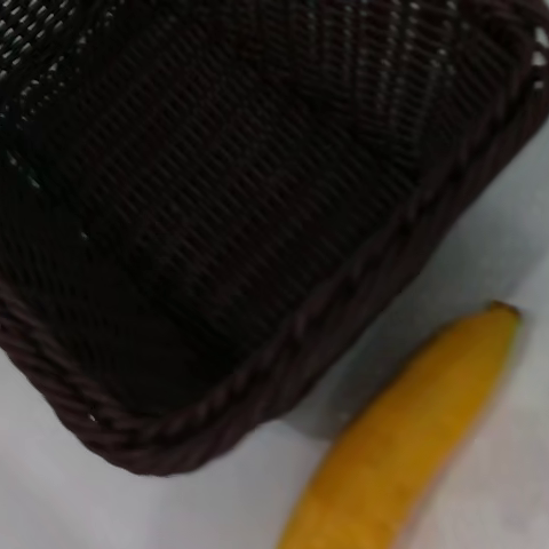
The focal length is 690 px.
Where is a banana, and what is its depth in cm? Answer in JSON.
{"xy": [406, 439], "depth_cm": 25.8}
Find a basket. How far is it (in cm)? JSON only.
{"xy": [213, 195], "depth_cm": 33.8}
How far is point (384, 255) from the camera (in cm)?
20.4
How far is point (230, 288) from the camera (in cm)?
32.1
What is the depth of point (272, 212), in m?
0.328
